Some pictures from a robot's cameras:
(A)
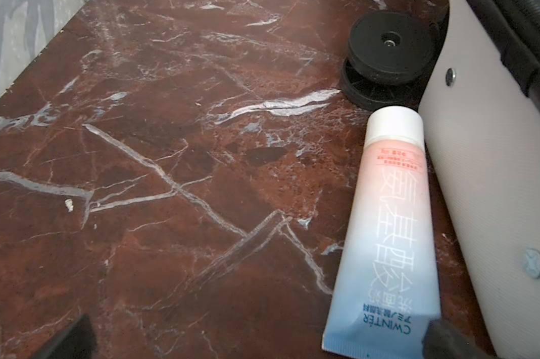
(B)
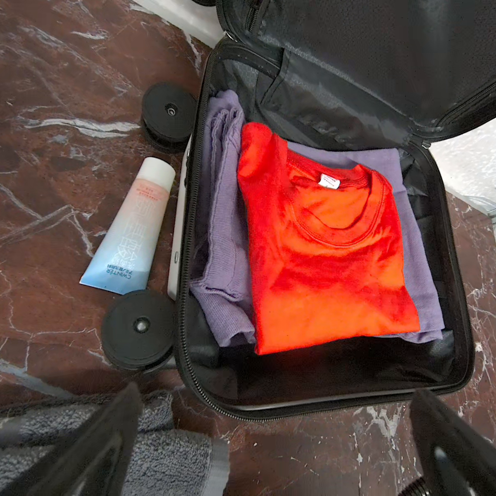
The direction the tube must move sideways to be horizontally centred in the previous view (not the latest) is left.
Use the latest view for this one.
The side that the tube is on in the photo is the left.
